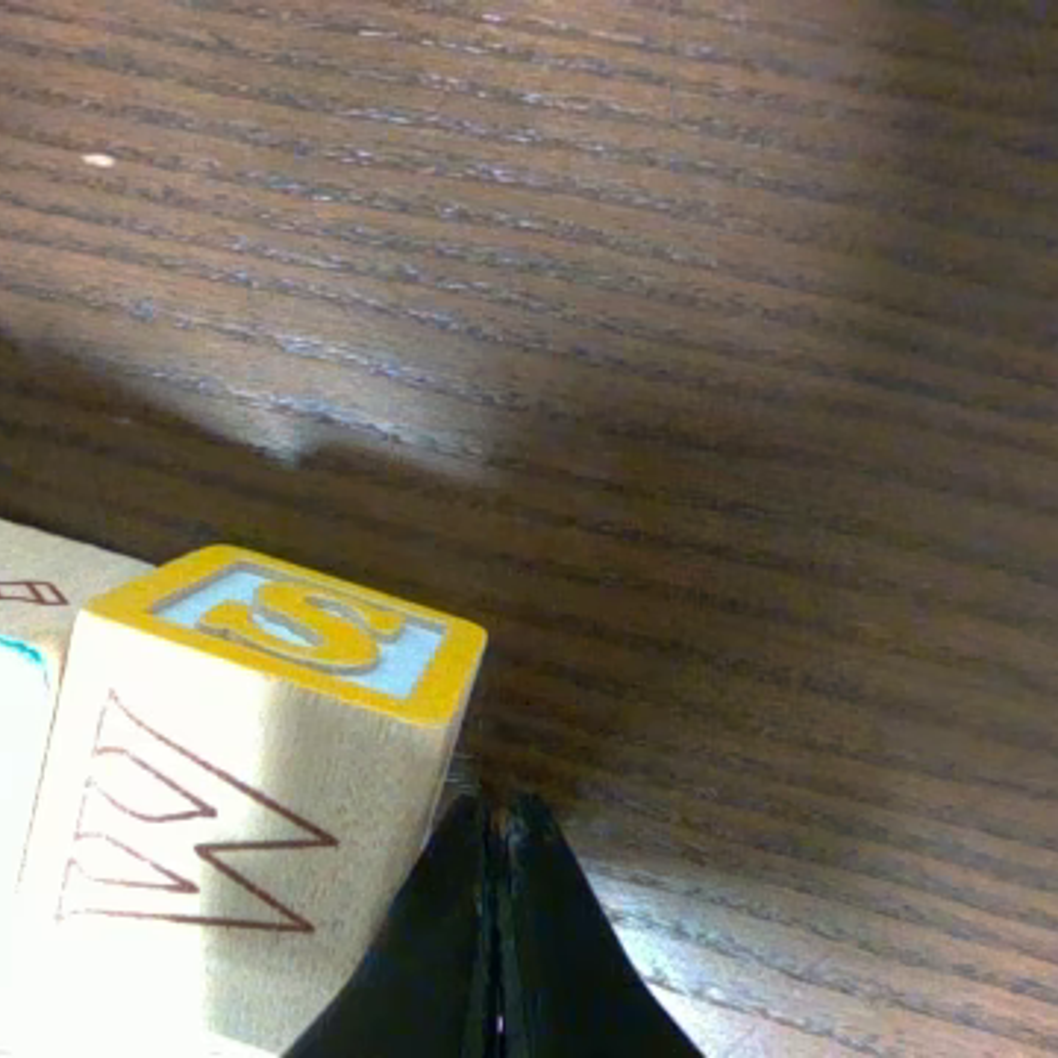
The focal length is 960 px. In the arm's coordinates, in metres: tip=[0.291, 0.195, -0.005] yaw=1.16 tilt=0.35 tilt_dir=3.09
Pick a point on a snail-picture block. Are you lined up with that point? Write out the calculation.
Snail-picture block: pixel (263, 703)
Spot straight below the gripper: (479, 846)
Error right in the image ~ -0.014 m
Error up in the image ~ 0.024 m
Image right, in the arm's axes = (cos(yaw), sin(yaw)) = (cos(1.16), sin(1.16)) = (0.399, 0.917)
Image up, in the arm's axes = (-sin(yaw), cos(yaw)) = (-0.917, 0.399)
Move = error right * image right + error up * image up = -0.014 * (0.399, 0.917) + 0.024 * (-0.917, 0.399) = (-0.028, -0.003) m
Target = tip + move = (0.291, 0.195) + (-0.028, -0.003) = (0.263, 0.192) m
Distance to move = sqrt((-0.028)**2 + (-0.003)**2) = 0.028 m
Lined up (within 0.02 m)? 0.028 >= 0.02, so no
